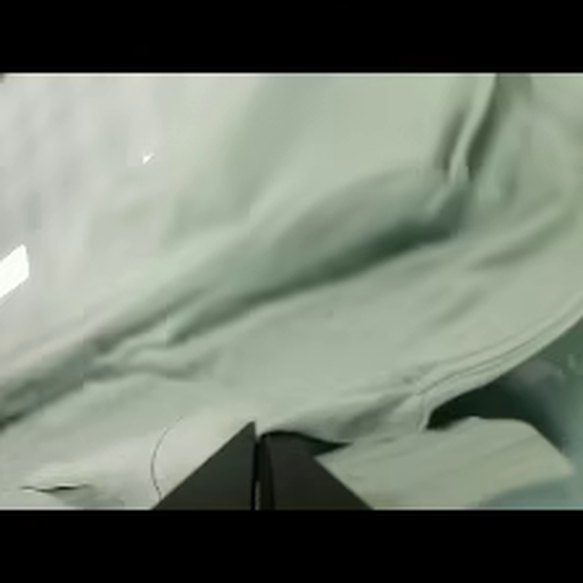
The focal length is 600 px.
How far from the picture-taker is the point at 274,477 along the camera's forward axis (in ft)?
0.508

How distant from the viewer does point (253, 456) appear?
167 millimetres

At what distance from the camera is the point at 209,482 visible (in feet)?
0.476

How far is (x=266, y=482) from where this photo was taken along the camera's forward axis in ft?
0.568

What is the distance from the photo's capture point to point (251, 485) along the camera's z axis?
0.528 feet

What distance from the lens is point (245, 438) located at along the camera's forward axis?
0.587 ft

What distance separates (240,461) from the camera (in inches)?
6.30
